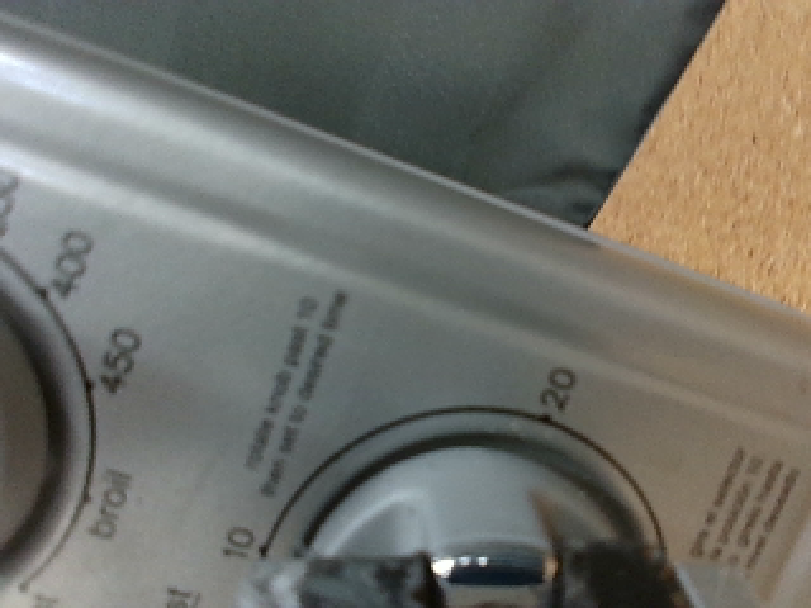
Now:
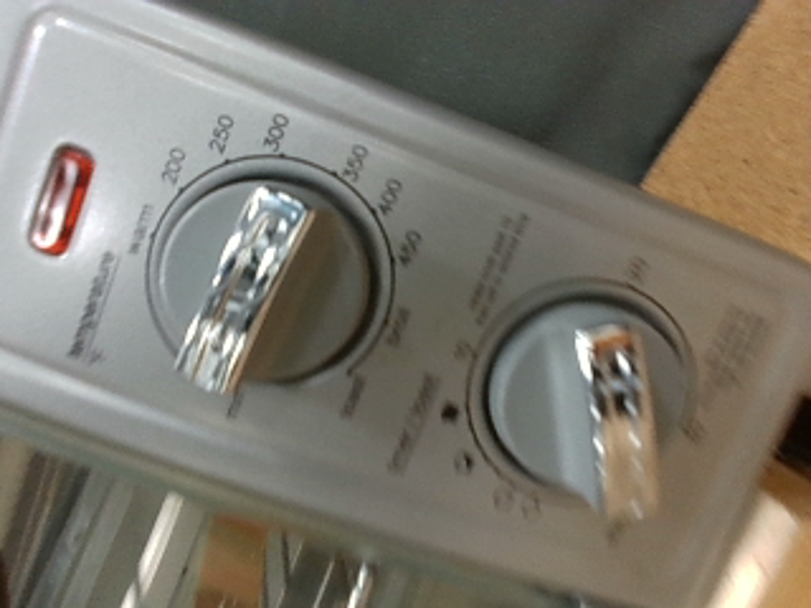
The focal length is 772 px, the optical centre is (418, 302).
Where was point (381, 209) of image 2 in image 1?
[57, 288]
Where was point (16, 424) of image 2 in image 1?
out of view
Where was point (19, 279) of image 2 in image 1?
out of view
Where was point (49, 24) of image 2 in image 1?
out of view
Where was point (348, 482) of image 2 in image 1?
out of view
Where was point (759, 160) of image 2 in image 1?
[772, 139]
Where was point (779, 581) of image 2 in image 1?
out of view
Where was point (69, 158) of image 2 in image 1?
out of view
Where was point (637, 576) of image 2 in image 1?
out of view
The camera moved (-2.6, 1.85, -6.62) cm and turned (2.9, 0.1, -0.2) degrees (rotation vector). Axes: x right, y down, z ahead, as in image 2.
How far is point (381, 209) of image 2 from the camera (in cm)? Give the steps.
Match in image 1: (57, 288)
Lens distortion: small
Corrected for the turn = (57, 288) rotated by (-2.9, -0.1, 0.2) degrees = (55, 326)
Disparity in x = 55 - 381 = -326 px
Pixels from centre = 55 - 418 = -363 px
Depth = (focal length * move right - pixels from centre * move ahead) / disparity = (772 * (-2.6) - (-363) * (-6.62)) / (-326) = (-2007.2 - 2403.06) / (-326) = -4410.26 / (-326) = 13.5 cm
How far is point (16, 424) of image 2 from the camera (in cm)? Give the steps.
Match in image 1: out of view, so can't triangulate
Depth: about 14.6 cm
